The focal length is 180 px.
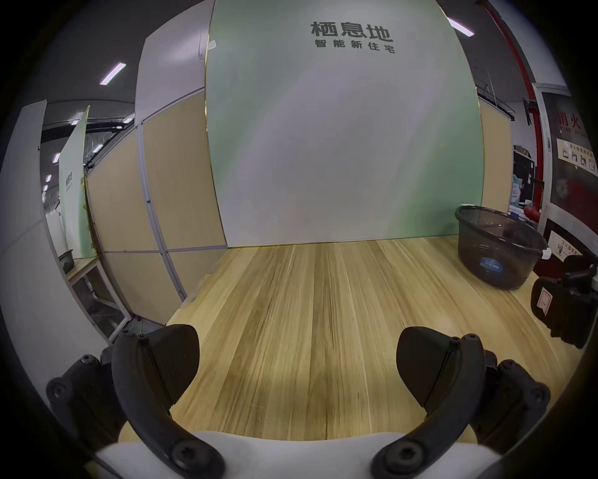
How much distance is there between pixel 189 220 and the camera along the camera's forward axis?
2.181 ft

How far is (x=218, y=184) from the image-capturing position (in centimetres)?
59.5

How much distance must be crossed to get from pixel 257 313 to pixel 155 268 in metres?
0.86

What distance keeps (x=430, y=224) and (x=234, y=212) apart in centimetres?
77.2

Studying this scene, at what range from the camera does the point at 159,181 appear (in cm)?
60.4

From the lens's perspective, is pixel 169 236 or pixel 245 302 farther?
pixel 169 236

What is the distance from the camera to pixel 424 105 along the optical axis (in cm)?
41.1

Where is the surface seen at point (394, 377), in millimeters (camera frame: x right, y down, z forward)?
(149, 216, 197)

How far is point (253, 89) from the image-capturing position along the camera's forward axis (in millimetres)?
454

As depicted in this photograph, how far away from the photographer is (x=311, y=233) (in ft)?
2.12

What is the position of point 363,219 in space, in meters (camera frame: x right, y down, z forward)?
(0.231, -0.075, 0.609)

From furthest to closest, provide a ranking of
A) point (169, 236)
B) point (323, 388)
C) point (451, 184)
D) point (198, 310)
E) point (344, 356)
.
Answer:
point (169, 236) > point (451, 184) > point (198, 310) > point (344, 356) > point (323, 388)

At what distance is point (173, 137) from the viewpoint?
527mm

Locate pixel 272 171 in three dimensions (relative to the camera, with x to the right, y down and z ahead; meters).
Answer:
(-0.091, -0.235, 0.568)

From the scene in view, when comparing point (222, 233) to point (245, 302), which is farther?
point (222, 233)

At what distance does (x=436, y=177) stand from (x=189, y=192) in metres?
0.97

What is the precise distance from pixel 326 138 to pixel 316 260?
39.9 cm

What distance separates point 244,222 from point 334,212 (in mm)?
336

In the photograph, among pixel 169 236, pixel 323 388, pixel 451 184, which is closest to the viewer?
pixel 323 388

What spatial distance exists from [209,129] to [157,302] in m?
1.15

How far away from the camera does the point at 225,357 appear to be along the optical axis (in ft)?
0.86

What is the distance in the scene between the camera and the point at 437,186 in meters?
0.52

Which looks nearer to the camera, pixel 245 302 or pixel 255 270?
pixel 245 302
